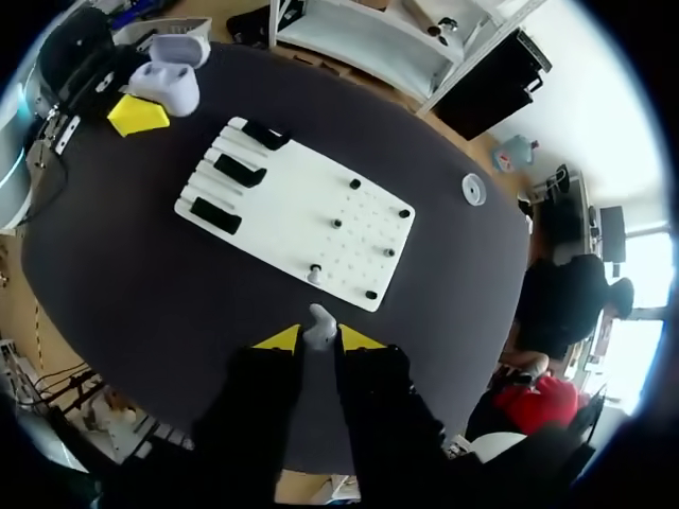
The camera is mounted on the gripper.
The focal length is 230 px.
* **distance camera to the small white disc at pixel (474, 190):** 14.0 in
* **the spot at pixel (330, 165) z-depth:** 11.3 in
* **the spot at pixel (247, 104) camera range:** 10.8 in
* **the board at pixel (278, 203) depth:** 10.5 in
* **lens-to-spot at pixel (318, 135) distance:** 11.6 in
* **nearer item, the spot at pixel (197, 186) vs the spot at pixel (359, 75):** the spot at pixel (197, 186)
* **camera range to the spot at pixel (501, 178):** 56.6 in
